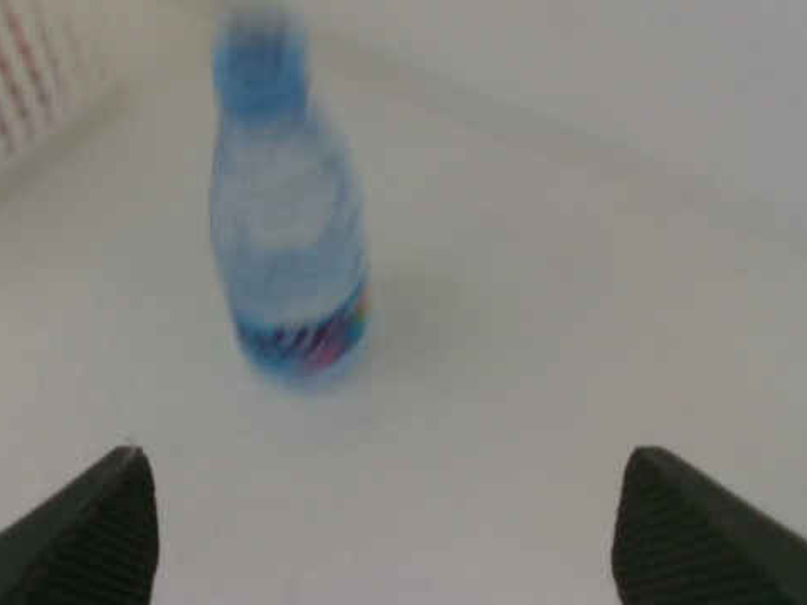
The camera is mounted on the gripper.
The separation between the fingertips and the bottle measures 8.4 in.
